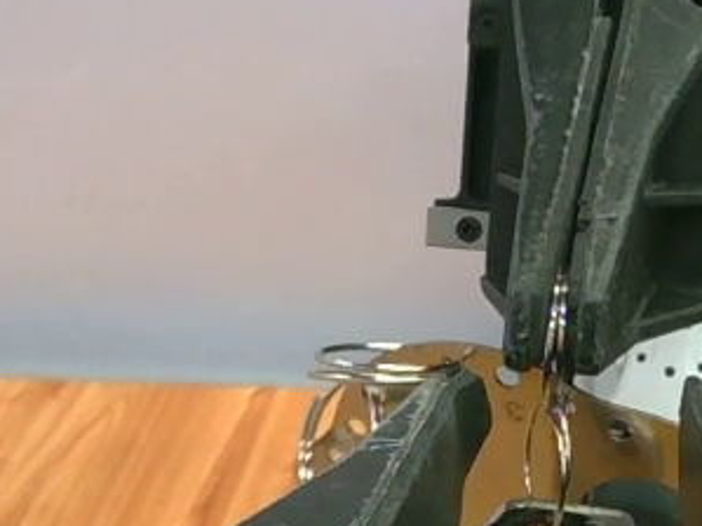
Is pixel column 372, row 503 at a shallower depth than pixel column 388, row 233?
a: No
b: Yes
b
Is pixel column 571, row 367 at a shallower depth than pixel column 160, row 132?
a: Yes
b: No
a
Depth of pixel column 127, row 146 from the viewer?
a: 181cm
b: 88cm
c: 374cm
b
Depth reading at pixel column 170, row 388?
a: 89cm
b: 54cm
a
How far into the scene is pixel column 390, row 224, counting from the camera?
a: 87cm
b: 136cm
a
What is the Euclidean distance between pixel column 160, row 132 and pixel column 390, row 224?
a: 11cm
b: 35cm
c: 20cm
c
